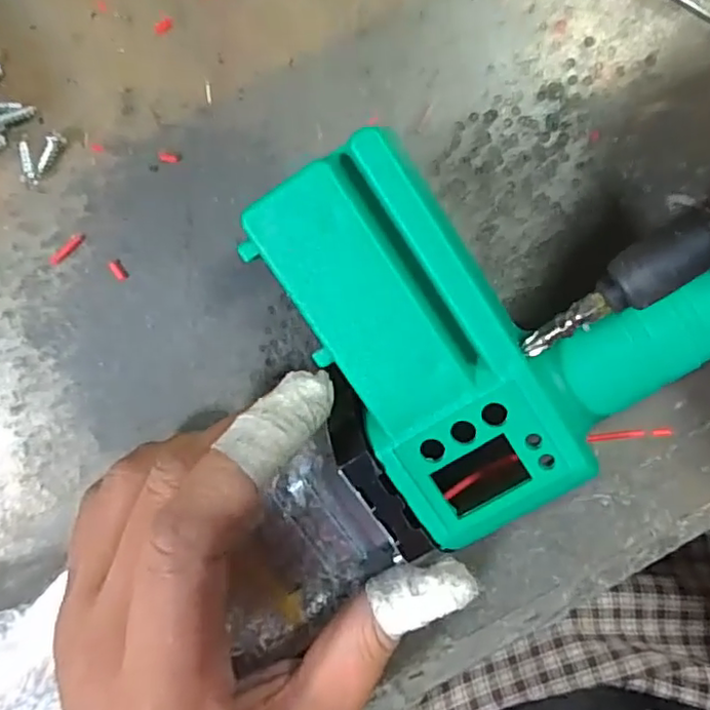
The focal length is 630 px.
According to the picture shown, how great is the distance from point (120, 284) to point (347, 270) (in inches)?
3.62

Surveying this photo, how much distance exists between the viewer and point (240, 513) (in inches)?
6.04

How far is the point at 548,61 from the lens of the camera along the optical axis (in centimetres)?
19.6

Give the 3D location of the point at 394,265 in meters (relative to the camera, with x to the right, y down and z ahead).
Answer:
(0.011, -0.023, 0.160)

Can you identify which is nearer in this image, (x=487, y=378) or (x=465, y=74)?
(x=487, y=378)

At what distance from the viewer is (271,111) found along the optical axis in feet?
0.68

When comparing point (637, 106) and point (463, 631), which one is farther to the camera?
point (463, 631)

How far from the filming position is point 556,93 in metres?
0.20

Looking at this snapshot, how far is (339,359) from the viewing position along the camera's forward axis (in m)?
0.17

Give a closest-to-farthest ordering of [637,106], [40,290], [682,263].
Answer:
[682,263] → [637,106] → [40,290]

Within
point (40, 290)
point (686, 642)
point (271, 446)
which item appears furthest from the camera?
point (686, 642)

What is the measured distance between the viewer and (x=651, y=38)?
19.1 centimetres

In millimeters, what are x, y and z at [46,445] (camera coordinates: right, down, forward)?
(-101, 30, 227)

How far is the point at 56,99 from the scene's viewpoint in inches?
8.27

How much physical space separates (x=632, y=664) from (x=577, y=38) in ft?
0.89

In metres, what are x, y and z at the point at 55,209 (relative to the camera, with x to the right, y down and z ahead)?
(-0.094, -0.047, 0.215)

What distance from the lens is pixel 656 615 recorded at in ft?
1.01

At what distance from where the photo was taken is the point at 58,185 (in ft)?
0.70

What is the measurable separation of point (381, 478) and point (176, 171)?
11.9 centimetres

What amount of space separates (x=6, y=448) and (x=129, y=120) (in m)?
0.12

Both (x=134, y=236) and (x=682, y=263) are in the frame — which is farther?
(x=134, y=236)

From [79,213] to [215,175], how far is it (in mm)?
45

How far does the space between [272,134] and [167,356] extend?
0.08 meters
